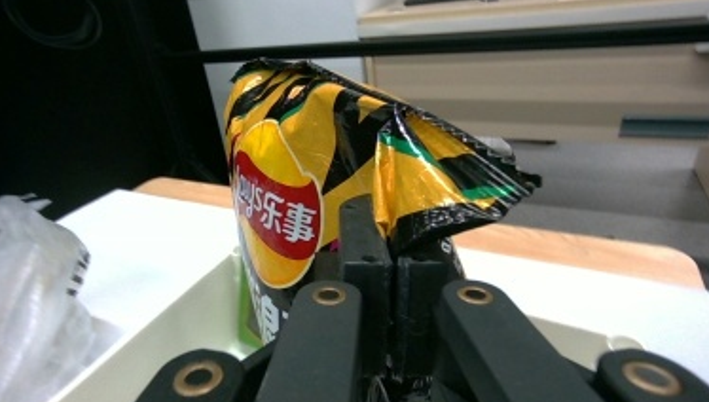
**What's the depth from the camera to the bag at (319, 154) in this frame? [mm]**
122

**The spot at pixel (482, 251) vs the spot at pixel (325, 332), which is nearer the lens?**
spot at pixel (325, 332)

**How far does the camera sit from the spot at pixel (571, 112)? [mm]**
1263

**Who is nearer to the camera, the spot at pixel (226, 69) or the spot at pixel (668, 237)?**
spot at pixel (668, 237)

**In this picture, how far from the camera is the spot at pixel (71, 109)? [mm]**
1347

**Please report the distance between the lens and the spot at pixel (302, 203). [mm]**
131

